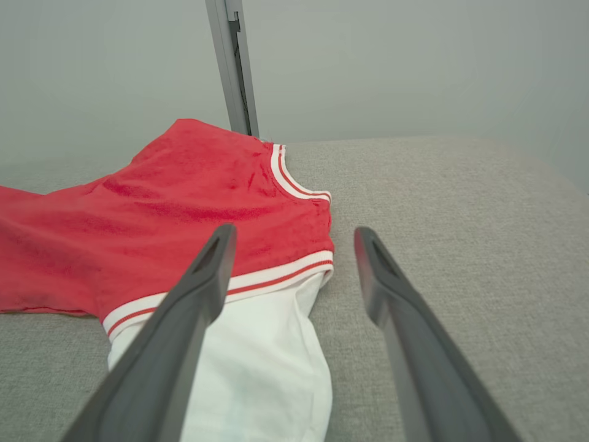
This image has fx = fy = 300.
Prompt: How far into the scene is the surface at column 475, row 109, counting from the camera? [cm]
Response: 64.7 centimeters

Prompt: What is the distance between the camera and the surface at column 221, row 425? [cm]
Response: 15.3 centimeters

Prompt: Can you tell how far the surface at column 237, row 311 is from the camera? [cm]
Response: 19.7 centimeters

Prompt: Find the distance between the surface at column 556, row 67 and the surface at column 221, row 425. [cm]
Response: 83.4 centimeters

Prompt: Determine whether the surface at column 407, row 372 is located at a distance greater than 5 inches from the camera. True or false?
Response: false

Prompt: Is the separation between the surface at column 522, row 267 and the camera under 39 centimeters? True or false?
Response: true

